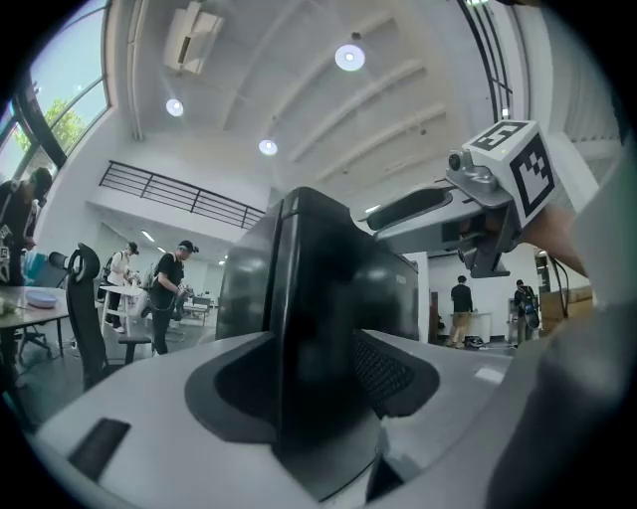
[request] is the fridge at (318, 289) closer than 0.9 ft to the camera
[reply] Yes.
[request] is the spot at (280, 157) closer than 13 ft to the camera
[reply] No.
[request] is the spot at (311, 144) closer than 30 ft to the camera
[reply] Yes.
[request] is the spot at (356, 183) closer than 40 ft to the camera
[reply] Yes.
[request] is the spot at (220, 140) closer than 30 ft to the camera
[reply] Yes.
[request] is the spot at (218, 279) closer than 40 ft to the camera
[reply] Yes.
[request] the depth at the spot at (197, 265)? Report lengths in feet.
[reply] 18.1 ft.
